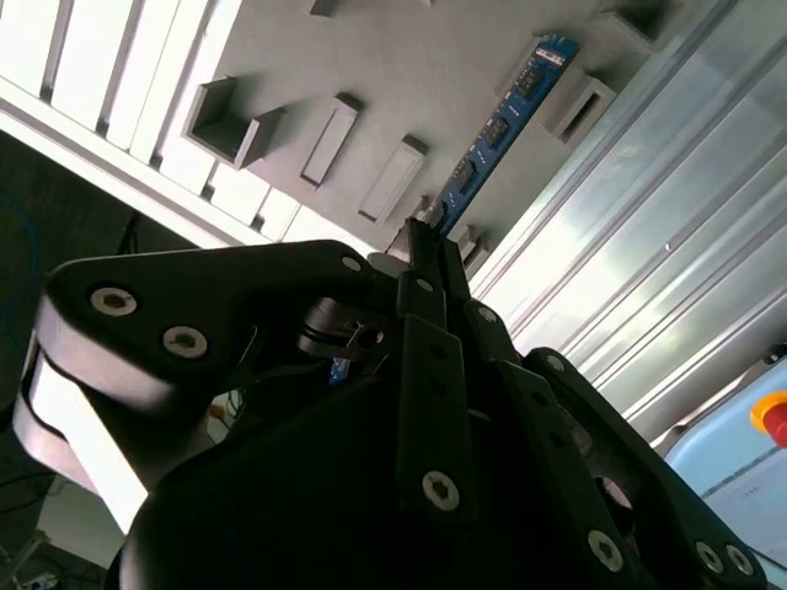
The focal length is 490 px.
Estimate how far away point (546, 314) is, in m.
0.349
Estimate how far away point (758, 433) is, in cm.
32.5
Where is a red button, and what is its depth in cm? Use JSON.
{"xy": [775, 418], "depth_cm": 30.5}
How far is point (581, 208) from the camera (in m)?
0.310
